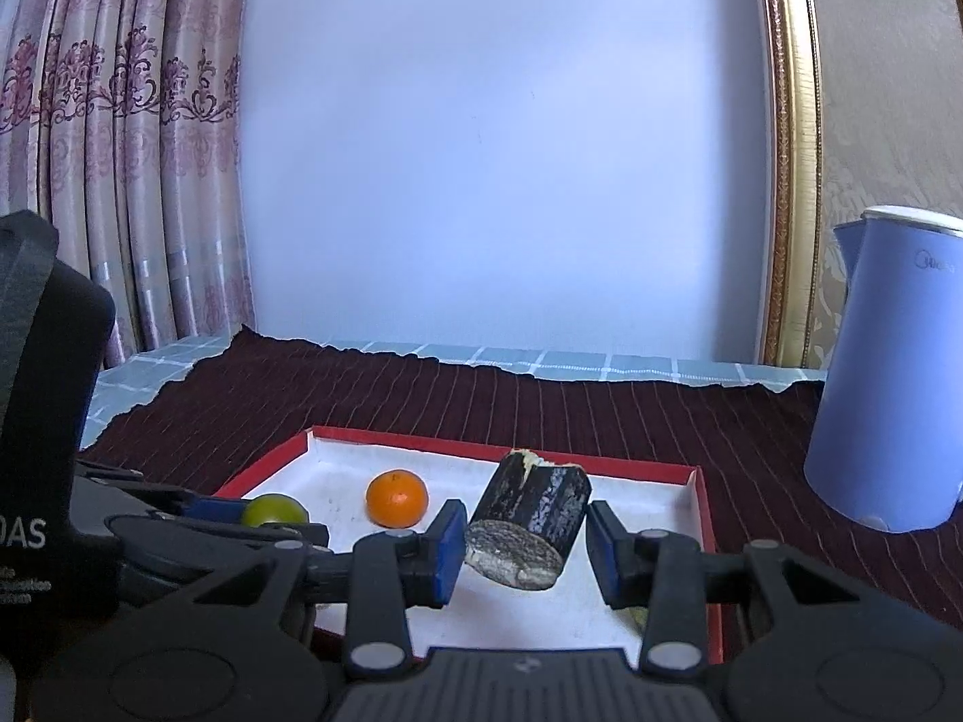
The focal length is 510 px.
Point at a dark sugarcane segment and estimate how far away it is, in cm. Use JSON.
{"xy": [530, 512], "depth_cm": 12.7}
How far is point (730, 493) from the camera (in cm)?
35.7
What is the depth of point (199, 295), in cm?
107.6
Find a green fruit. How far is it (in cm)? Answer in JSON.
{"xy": [273, 506], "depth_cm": 20.5}
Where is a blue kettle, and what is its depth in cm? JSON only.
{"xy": [904, 423], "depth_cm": 27.9}
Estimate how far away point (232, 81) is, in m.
0.977
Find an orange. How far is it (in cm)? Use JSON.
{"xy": [398, 497], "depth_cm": 31.9}
